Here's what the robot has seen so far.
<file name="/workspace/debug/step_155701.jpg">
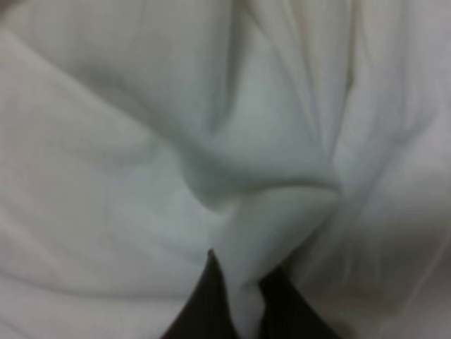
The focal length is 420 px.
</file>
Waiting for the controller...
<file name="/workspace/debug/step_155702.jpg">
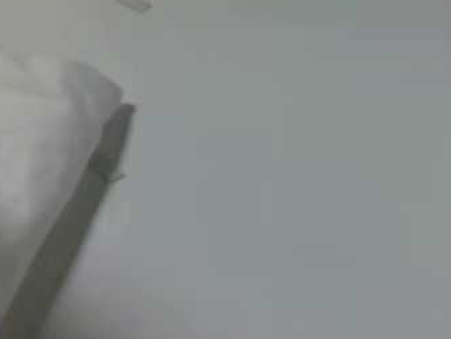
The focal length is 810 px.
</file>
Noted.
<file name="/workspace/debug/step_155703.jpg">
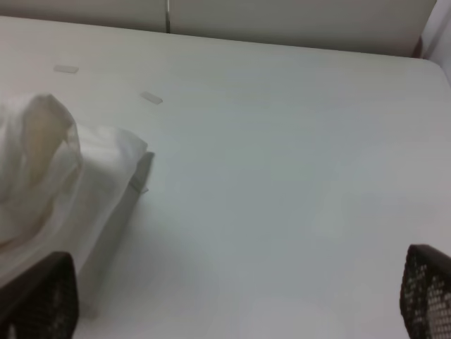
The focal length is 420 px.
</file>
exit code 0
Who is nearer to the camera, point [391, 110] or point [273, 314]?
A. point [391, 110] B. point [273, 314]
B. point [273, 314]
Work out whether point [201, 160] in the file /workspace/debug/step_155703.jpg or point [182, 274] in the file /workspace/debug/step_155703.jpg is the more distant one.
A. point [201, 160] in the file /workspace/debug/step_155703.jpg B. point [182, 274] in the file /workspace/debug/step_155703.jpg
A. point [201, 160] in the file /workspace/debug/step_155703.jpg
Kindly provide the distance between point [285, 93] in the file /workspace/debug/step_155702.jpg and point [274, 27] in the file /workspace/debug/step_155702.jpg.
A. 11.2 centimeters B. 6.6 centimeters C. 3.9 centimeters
B. 6.6 centimeters
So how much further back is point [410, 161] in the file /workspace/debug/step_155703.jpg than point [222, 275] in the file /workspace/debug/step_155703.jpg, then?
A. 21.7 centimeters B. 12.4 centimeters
B. 12.4 centimeters
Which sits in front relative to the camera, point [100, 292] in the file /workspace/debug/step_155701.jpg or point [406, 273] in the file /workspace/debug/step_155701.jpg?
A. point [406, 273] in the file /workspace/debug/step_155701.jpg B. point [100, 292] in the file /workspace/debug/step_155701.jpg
A. point [406, 273] in the file /workspace/debug/step_155701.jpg
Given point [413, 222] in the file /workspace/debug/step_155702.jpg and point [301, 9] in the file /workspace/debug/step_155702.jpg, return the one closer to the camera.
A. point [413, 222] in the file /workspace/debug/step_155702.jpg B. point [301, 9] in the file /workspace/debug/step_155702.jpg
A. point [413, 222] in the file /workspace/debug/step_155702.jpg
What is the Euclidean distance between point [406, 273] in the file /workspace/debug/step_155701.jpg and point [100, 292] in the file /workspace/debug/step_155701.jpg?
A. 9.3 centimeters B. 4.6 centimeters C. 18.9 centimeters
A. 9.3 centimeters
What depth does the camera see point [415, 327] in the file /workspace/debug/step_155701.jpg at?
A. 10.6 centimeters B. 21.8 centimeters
A. 10.6 centimeters
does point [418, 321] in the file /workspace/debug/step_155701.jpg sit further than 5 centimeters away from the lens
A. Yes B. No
A. Yes
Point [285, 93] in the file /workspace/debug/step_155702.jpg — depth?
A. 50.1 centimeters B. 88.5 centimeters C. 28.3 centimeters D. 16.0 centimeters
A. 50.1 centimeters
